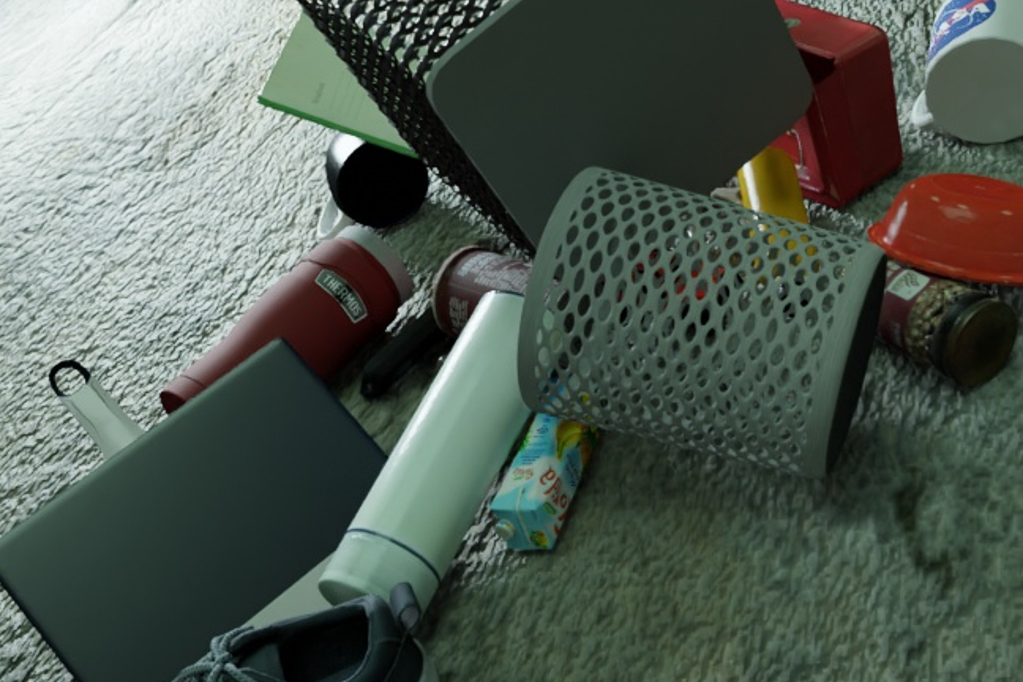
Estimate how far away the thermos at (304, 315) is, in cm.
111.2
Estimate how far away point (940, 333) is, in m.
0.888
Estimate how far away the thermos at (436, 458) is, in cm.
91.4
